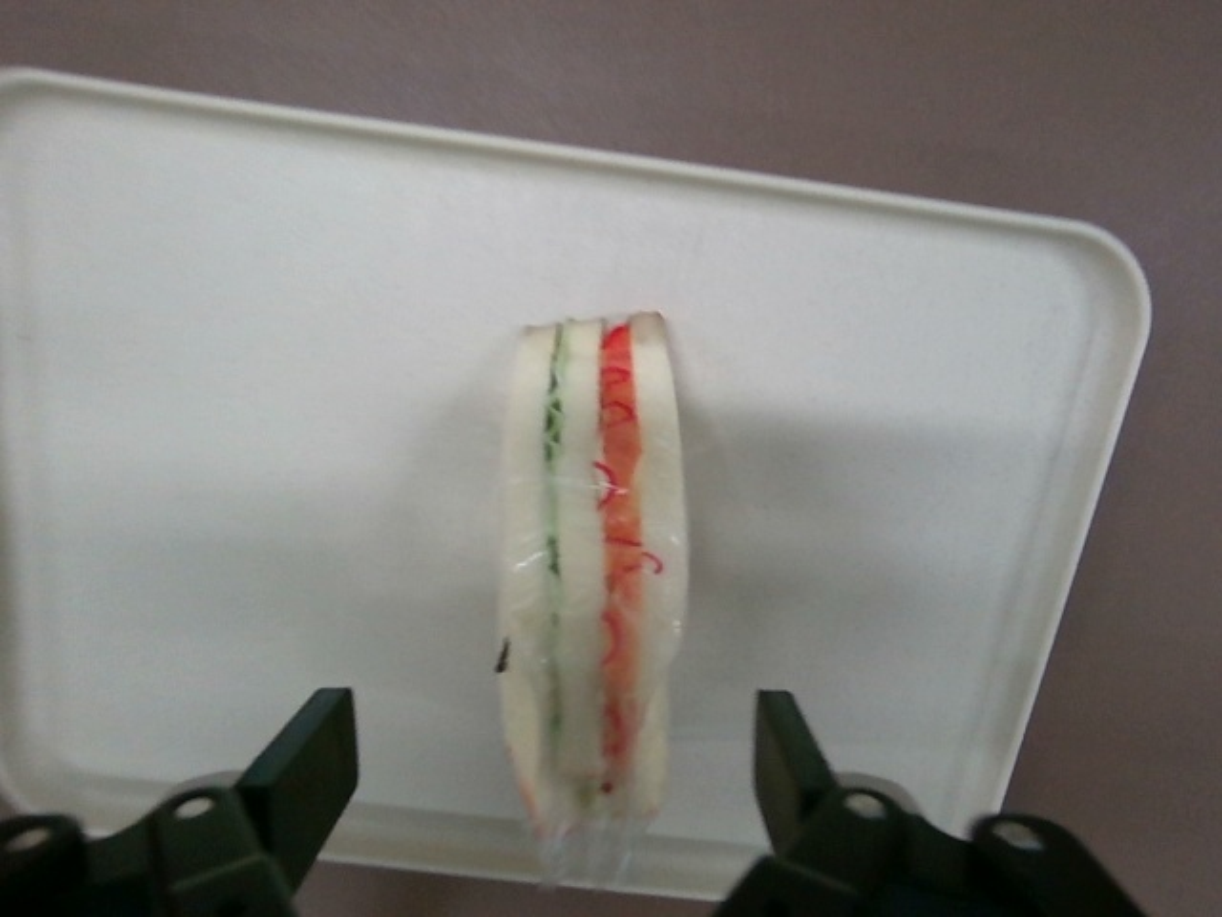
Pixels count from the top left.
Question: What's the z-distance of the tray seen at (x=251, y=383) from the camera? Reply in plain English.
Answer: The camera is 245 millimeters from the tray seen at (x=251, y=383).

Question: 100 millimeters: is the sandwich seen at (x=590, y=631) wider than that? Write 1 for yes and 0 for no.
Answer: 0

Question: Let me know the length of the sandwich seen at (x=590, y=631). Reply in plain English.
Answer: close to 151 millimeters

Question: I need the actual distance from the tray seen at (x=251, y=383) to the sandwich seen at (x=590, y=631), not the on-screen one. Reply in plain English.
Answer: Estimated: 145 millimeters.

